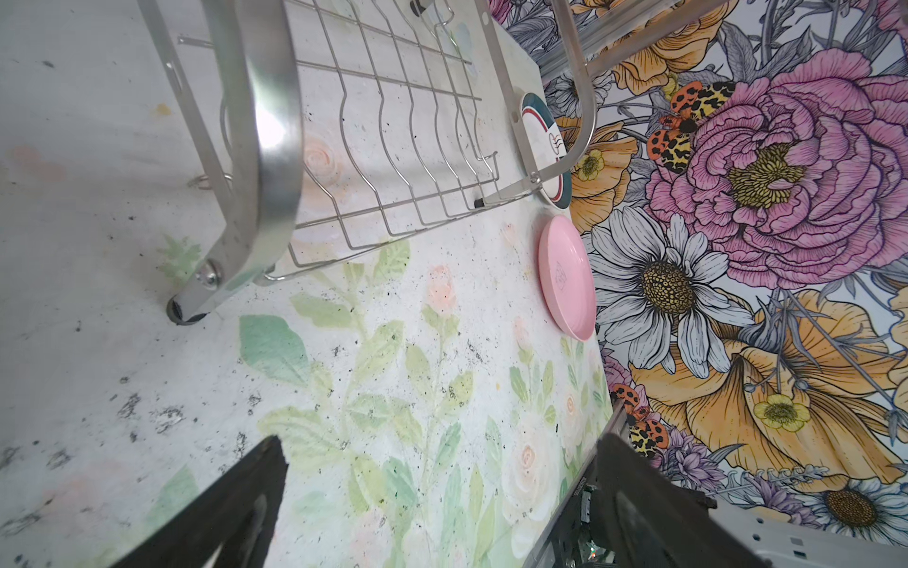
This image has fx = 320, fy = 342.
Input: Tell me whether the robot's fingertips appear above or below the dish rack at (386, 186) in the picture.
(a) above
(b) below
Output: b
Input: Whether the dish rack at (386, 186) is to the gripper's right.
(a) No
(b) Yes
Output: a
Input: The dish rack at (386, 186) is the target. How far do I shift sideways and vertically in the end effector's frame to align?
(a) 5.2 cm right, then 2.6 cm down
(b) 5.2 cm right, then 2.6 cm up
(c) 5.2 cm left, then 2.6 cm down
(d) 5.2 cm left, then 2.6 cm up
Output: d
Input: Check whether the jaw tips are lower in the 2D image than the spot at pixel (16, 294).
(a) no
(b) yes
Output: b
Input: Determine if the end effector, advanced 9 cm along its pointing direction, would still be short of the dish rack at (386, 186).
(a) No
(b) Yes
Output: b
